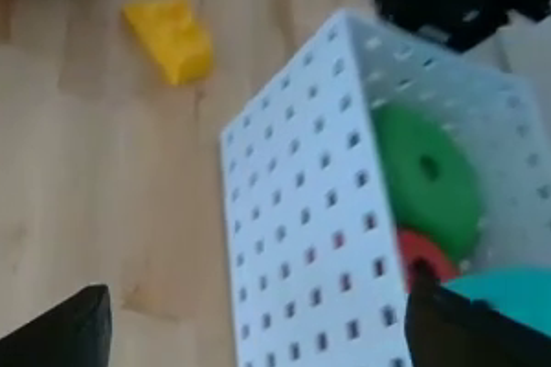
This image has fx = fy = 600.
Q1. Would the yellow block near (175, 39) turn out narrow enough for fingers spreading to 0.7 inches? Reply YES or NO.
A1. NO

Q2. Say right or left: which way should the yellow block near (175, 39) move to be centred horizontally in this photo?
A2. right

